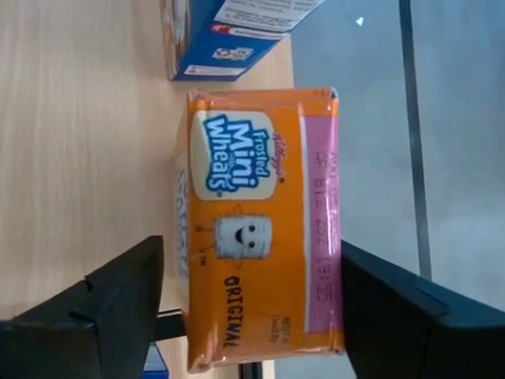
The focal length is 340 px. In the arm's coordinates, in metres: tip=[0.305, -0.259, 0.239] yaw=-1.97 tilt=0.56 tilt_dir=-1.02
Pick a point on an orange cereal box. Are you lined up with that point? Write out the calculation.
Orange cereal box: at (258, 237)
Spot straight below the gripper: (244, 248)
Error right in the picture ≈ -0.007 m (measured parallel to the ground, though from here the point appears right of the landing spot)
Error up in the picture ≈ 0.005 m
Picture right, in the arm's axes = (cos(yaw), sin(yaw)) = (cos(-1.97), sin(-1.97)) = (-0.389, -0.921)
Picture up, in the arm's axes = (-sin(yaw), cos(yaw)) = (0.921, -0.389)
Move = error right × picture right + error up × picture up = -0.007 × (-0.389, -0.921) + 0.005 × (0.921, -0.389) = (0.007, 0.005) m
New position = tip + move = (0.305, -0.259) + (0.007, 0.005) = (0.312, -0.254) m
Length of the move = √(0.007² + 0.005²) = 0.009 m
Lined up (within 0.02 m)? 0.009 < 0.02, so yes
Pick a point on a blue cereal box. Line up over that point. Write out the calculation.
Blue cereal box: at (222, 33)
Spot straight below the gripper: (244, 248)
Error right in the picture ≈ 0.004 m
Error up in the picture ≈ 0.088 m
Picture right, in the arm's axes = (cos(yaw), sin(yaw)) = (cos(-1.97), sin(-1.97)) = (-0.389, -0.921)
Picture up, in the arm's axes = (-sin(yaw), cos(yaw)) = (0.921, -0.389)
Move = error right × picture right + error up × picture up = 0.004 × (-0.389, -0.921) + 0.088 × (0.921, -0.389) = (0.079, -0.038) m
New position = tip + move = (0.305, -0.259) + (0.079, -0.038) = (0.384, -0.297) m
Length of the move = √(0.079² + (-0.038)²) = 0.088 m
Lined up already (within 0.02 m)? 0.088 ≥ 0.02, so no
